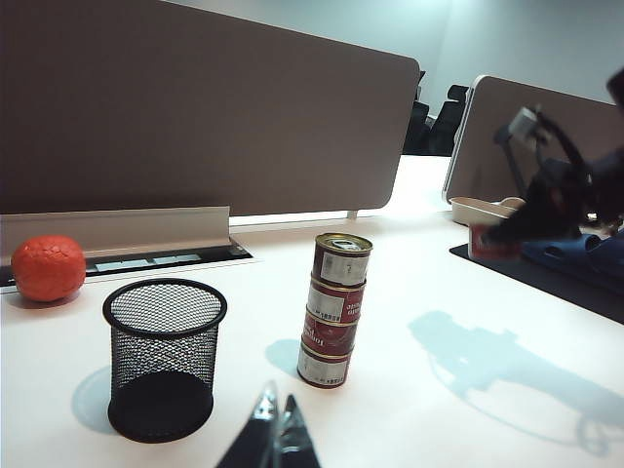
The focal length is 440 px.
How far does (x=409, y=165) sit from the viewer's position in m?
1.789

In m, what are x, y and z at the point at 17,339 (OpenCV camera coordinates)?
(-0.289, 0.100, 0.424)

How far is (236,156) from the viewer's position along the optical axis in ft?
2.452

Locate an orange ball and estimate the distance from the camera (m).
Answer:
(48, 265), 0.461 m

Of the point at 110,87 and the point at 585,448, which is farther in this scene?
the point at 110,87

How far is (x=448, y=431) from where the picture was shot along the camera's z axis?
39.9cm

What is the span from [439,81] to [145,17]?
3.905 metres

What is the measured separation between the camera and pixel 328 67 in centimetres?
78.4

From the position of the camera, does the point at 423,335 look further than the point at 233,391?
Yes

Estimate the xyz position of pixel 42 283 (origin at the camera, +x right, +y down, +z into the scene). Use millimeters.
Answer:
(-290, 50, 463)

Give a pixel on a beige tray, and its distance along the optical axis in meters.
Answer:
(483,207), 1.115 meters

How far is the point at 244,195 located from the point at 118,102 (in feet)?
0.824

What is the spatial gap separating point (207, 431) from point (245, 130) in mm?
508

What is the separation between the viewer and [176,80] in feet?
2.118

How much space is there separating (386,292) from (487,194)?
0.668 meters

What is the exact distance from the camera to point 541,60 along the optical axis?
339.2cm

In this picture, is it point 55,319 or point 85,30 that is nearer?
point 55,319

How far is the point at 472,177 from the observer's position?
1145mm

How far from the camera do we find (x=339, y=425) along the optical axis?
0.385 metres
